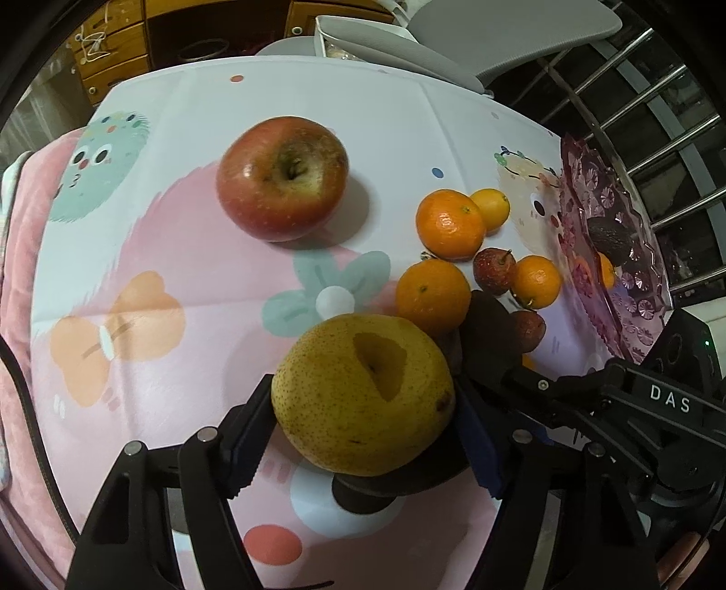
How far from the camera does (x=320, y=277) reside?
153 millimetres

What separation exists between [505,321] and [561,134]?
0.63 m

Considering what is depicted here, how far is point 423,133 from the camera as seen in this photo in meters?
0.20

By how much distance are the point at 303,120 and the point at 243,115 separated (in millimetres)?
102

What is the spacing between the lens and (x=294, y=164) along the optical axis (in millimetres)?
107

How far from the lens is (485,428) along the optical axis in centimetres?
7.6

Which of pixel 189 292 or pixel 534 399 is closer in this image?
pixel 534 399

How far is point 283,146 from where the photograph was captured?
0.10 metres

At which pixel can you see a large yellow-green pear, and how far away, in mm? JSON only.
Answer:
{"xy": [363, 392], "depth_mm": 85}

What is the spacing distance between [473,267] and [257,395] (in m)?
0.15

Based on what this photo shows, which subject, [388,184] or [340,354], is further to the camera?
[388,184]

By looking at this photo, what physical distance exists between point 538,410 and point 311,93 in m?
0.27

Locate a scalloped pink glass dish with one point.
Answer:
(641, 308)

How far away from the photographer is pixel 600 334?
17.2 centimetres

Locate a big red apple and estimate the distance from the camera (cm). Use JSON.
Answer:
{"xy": [282, 186], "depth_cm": 10.6}

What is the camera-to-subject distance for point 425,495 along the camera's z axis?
0.467 feet

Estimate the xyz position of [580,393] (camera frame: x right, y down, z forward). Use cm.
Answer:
(8.2, 3.2, 7.8)

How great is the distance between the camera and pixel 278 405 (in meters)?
0.09

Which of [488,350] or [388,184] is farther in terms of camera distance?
[388,184]

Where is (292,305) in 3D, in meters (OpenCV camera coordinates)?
(-0.037, -0.002, 0.145)
